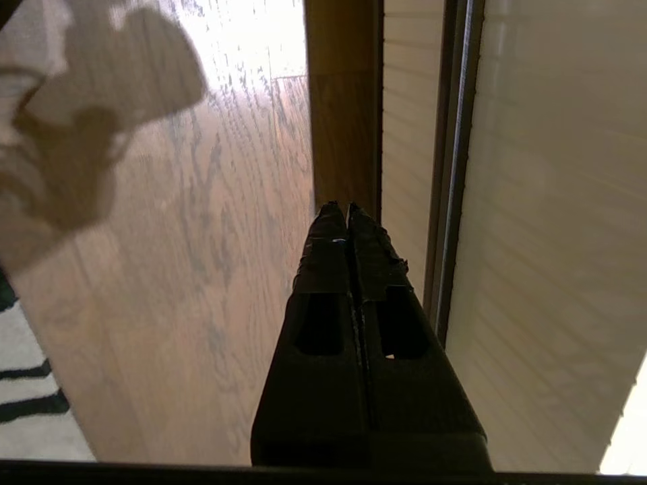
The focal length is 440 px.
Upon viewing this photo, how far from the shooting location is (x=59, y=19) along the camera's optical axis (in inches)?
16.37

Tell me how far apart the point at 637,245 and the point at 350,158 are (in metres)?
0.414

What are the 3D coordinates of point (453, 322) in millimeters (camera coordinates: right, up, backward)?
(102, -63, -349)

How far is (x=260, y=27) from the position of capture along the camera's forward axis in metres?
0.471

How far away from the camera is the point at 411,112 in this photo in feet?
1.205

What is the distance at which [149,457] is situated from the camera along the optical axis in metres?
0.696

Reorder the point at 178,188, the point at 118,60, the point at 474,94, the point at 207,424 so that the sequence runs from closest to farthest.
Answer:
the point at 474,94, the point at 118,60, the point at 178,188, the point at 207,424

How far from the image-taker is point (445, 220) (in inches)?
12.15

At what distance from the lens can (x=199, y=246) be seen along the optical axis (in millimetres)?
566

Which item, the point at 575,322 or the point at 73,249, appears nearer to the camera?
the point at 575,322

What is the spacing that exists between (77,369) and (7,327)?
0.108 metres

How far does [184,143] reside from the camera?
50.3 cm

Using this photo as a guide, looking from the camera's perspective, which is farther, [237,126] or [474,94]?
[237,126]

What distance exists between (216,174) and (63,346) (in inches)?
12.39

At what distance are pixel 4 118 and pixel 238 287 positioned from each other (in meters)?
0.338

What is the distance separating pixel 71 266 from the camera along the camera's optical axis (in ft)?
1.721

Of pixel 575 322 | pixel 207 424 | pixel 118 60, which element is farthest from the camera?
pixel 207 424

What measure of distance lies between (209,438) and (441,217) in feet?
1.976

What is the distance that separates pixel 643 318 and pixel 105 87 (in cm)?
49.5

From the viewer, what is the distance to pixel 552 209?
0.228 meters

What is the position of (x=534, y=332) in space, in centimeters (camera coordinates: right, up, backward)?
(12.2, -5.2, -25.6)

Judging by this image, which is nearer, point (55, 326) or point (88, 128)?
point (88, 128)

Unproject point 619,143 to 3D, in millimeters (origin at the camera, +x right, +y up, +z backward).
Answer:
(123, 41, -185)
